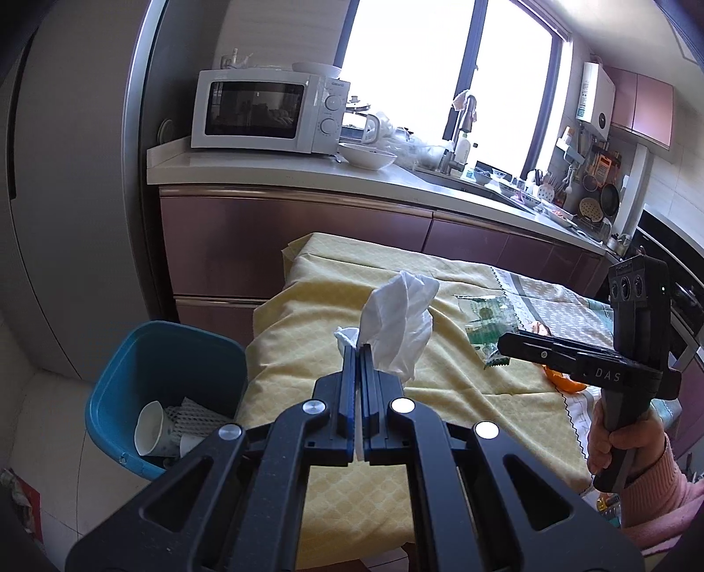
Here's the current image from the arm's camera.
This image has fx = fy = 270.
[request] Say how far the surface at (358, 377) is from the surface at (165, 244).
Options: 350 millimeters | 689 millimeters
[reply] 689 millimeters
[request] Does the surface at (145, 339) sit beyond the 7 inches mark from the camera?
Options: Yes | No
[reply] Yes
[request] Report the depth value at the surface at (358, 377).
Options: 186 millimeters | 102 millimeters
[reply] 102 millimeters
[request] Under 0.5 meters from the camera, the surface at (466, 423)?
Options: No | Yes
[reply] Yes
